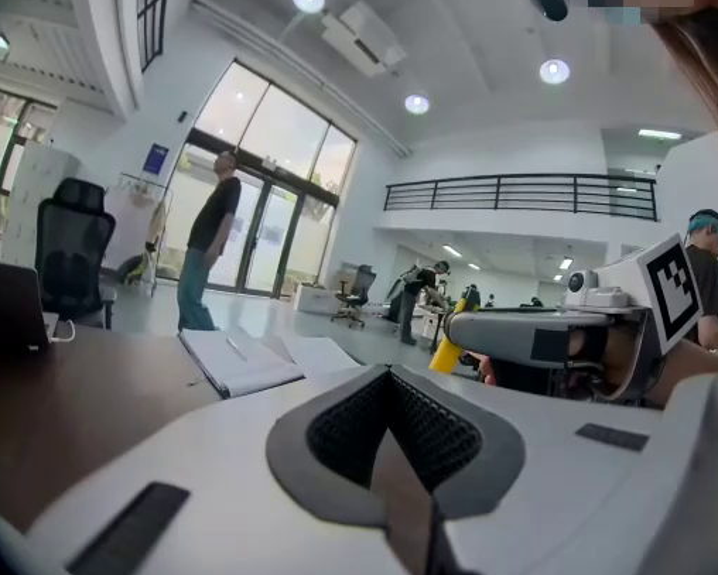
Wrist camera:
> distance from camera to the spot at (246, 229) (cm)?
370 cm
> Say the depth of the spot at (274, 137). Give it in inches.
135 in
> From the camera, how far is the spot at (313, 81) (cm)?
304 cm
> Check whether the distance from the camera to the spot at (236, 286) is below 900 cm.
yes
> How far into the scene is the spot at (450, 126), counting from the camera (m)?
4.05 m
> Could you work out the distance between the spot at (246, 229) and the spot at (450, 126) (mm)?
5185 mm
